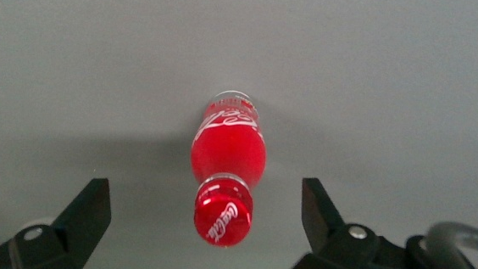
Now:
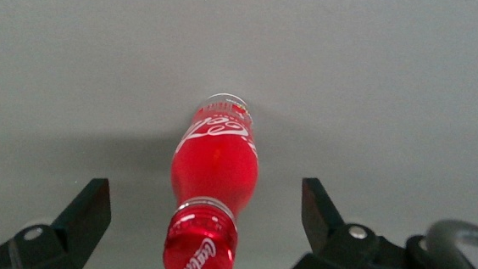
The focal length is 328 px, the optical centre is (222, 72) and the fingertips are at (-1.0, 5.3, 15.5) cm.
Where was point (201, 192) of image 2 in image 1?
[222, 170]
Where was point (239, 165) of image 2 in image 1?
[251, 150]
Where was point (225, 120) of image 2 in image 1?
[237, 113]
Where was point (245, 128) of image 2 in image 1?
[254, 120]
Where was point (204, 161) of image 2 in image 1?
[222, 145]
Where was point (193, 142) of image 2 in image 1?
[211, 130]
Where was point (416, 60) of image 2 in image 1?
[408, 63]
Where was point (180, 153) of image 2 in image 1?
[200, 140]
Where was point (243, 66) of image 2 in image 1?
[250, 66]
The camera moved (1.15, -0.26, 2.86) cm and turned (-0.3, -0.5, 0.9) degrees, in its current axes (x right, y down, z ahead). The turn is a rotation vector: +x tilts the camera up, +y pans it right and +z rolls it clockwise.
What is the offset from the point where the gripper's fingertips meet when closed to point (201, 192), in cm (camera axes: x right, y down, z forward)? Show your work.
Same point in image 1: (222, 170)
Lens distortion: small
With the camera's turn undone = (222, 170) rotated by (0.3, 0.5, -0.9) degrees = (226, 168)
Parallax in x = 226 - 201 = 25 px
Pixels from centre = 226 - 222 = 4 px
Depth = (focal length * move right - pixels from centre * move ahead) / parallax = (328 * 1.15 - 4 * 2.86) / 25 = (377.2 - 11.44) / 25 = 365.76 / 25 = 14.6 cm
Right of the camera = (x - centre x) * depth / focal length = (201 - 222) * 14.6 / 328 = -0.9 cm
Down from the camera = (y - centre y) * depth / focal length = (192 - 72) * 14.6 / 328 = 5.3 cm
Offset = (right, down, depth) - fingertips = (-0.9, 5.3, 14.6) - (-1.0, 5.3, 15.5) = (0.1, 0.0, -0.9) cm
Would closing now pinch that exact spot? yes
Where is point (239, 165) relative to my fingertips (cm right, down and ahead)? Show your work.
Same point in image 1: (251, 150)
Lens distortion: small
With the camera's turn undone = (251, 150) rotated by (0.3, 0.5, -0.9) degrees = (255, 148)
Parallax in y = 148 - 165 = -17 px
Pixels from centre = 148 - 72 = 76 px
Depth = (focal length * move down - pixels from centre * move ahead) / parallax = (328 * (-0.26) - 76 * 2.86) / (-17) = (-85.28 - 217.36) / (-17) = -302.64 / (-17) = 17.8 cm
Right of the camera = (x - centre x) * depth / focal length = (239 - 222) * 17.8 / 328 = 0.9 cm
Down from the camera = (y - centre y) * depth / focal length = (165 - 72) * 17.8 / 328 = 5.0 cm
Offset = (right, down, depth) - fingertips = (0.9, 5.0, 17.8) - (-1.0, 5.3, 15.5) = (1.9, -0.3, 2.3) cm
Would closing now pinch that exact spot? no
